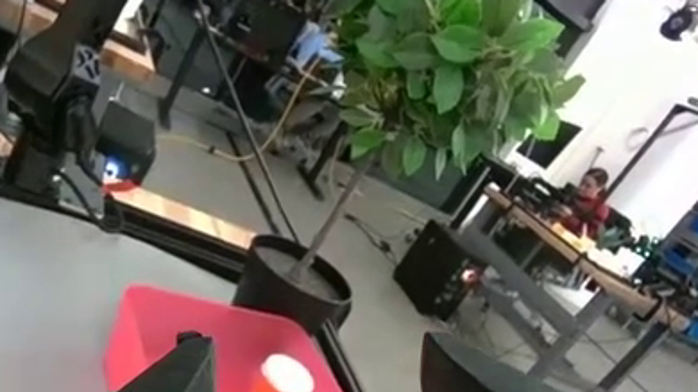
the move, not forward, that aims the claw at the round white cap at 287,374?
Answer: Move the gripper 0.2 inches left and 7.7 inches down.
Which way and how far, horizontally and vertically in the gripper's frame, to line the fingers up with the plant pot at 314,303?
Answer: To line the gripper up with the plant pot at 314,303 in its own frame, it should move 0.9 inches right and 6.9 inches down.
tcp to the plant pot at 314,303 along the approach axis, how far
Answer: 16.1 inches in the pointing direction.
